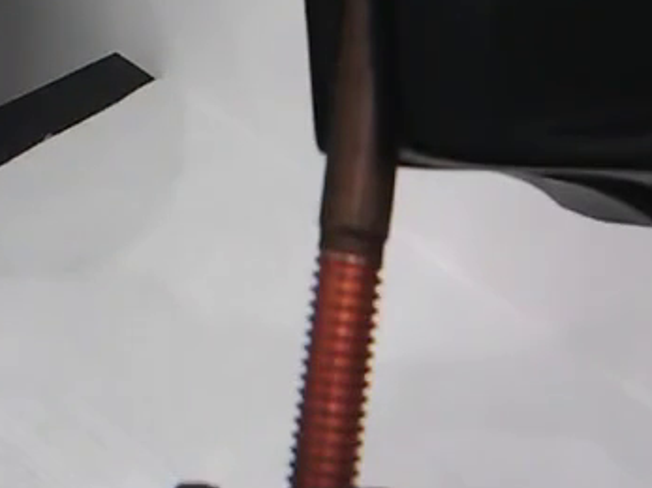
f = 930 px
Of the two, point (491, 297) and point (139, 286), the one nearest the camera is point (139, 286).
